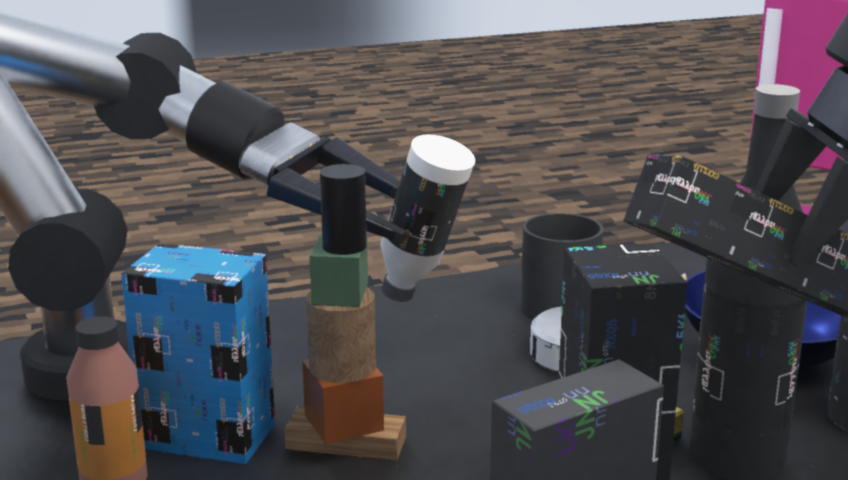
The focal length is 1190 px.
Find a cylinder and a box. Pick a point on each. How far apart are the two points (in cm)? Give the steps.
Cylinder: at (342, 340), depth: about 90.6 cm
Box: at (201, 350), depth: about 91.2 cm
Difference in the image plane: about 10.9 cm
Depth difference = 91.2 - 90.6 = 0.6 cm
Straight-line distance = sqrt(difference in the image plane^2 + depth difference^2) = sqrt(10.9^2 + 0.6^2) = 10.9 cm
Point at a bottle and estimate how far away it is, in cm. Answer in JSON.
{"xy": [748, 341], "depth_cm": 87.6}
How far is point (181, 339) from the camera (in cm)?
91.3
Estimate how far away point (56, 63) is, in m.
1.009
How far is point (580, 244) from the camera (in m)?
1.145
